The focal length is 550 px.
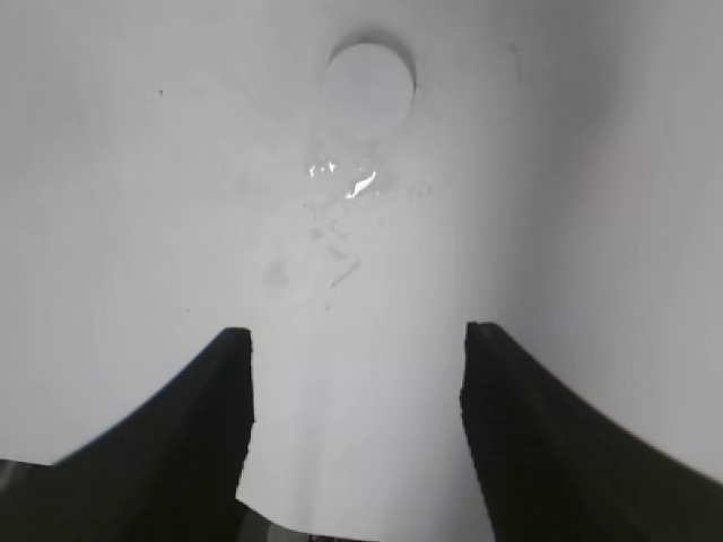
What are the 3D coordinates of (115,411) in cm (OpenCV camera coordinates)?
(-13.5, 8.8, 30.4)

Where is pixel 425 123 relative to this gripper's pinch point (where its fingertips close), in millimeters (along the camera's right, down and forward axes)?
(28, -80, 118)

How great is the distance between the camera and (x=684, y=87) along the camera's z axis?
227 millimetres

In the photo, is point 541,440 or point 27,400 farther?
point 27,400

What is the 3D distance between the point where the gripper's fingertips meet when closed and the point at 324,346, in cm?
16.2

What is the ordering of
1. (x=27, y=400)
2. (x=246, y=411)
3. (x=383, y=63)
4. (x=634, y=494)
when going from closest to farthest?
(x=634, y=494) → (x=246, y=411) → (x=383, y=63) → (x=27, y=400)

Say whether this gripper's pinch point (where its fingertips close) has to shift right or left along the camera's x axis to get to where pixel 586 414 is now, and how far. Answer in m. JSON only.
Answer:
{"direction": "right", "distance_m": 0.034}

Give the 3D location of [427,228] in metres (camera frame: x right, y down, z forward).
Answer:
(0.029, -0.010, 0.255)

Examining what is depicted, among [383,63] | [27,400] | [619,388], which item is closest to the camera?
[383,63]

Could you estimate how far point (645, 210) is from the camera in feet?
0.803

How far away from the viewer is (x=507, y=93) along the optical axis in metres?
0.233

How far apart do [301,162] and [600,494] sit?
0.205 m

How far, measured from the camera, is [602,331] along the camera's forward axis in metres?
0.266

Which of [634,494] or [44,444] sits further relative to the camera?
[44,444]

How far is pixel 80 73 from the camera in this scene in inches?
9.56

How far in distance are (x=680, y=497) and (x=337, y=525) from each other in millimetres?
294

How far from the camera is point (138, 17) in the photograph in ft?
0.765

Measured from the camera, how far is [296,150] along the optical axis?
9.73 inches

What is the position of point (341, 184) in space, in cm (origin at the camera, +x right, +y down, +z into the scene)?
(-1.0, -3.0, 25.1)

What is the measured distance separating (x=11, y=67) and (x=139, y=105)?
0.189ft

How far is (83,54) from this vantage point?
24.0 cm

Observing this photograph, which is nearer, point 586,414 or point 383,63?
point 586,414

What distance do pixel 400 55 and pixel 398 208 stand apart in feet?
0.215

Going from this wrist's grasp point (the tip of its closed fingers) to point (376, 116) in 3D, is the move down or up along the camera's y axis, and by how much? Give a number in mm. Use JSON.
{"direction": "up", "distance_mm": 82}

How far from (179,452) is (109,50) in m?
0.215

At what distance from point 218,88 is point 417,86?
0.086 meters

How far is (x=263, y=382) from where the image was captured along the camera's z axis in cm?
29.1
